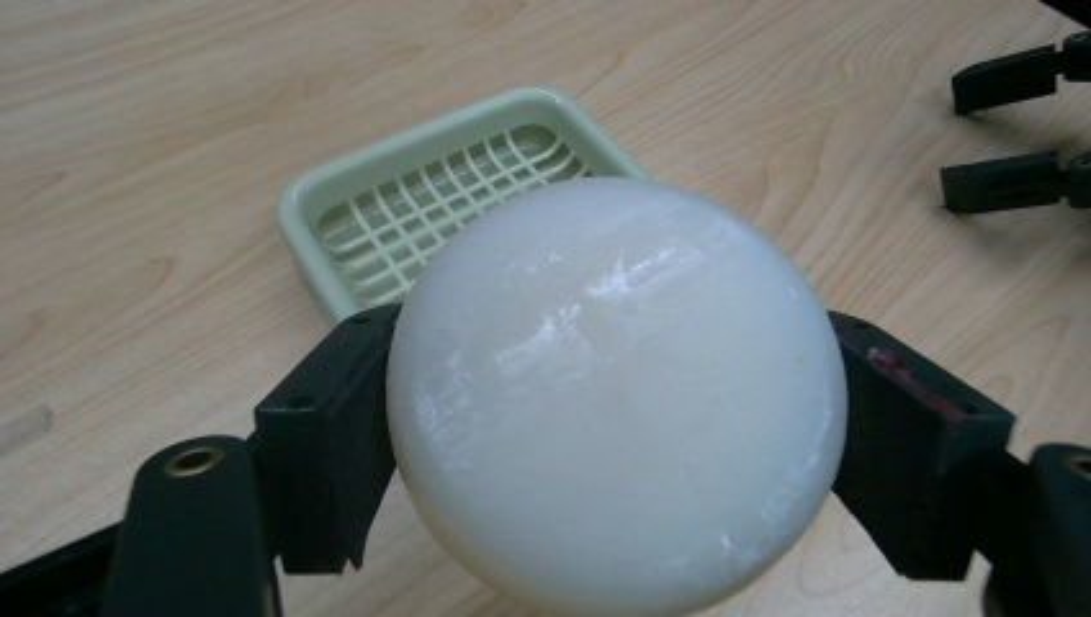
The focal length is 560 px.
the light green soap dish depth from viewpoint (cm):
20.3
